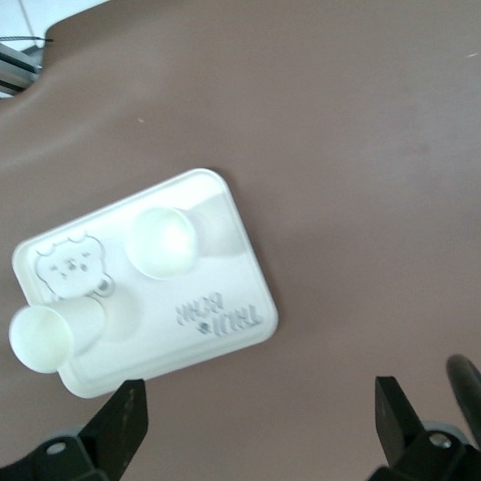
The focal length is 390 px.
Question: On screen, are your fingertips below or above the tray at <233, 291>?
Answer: In the image, the fingertips are below the tray at <233, 291>.

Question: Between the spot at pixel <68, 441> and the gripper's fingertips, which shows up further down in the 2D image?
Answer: In the 2D image, the spot at pixel <68, 441> appears further down.

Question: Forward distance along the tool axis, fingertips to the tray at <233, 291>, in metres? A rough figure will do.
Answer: I'd say 0.31 metres.

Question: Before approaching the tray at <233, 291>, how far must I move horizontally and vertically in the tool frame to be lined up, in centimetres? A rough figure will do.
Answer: It's 5 centimetres to the left and 4 centimetres down.

